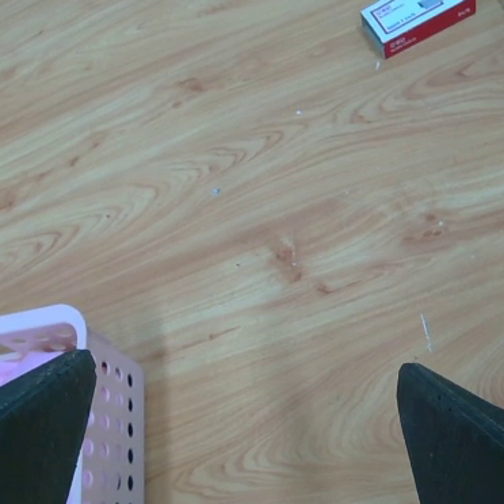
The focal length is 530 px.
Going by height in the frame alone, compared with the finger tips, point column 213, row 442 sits lower.
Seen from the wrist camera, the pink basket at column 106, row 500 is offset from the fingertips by 3 inches to the left.
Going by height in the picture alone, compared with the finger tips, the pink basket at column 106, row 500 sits lower.
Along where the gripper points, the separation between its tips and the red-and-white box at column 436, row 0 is 12 inches.
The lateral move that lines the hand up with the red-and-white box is 5 inches to the right.
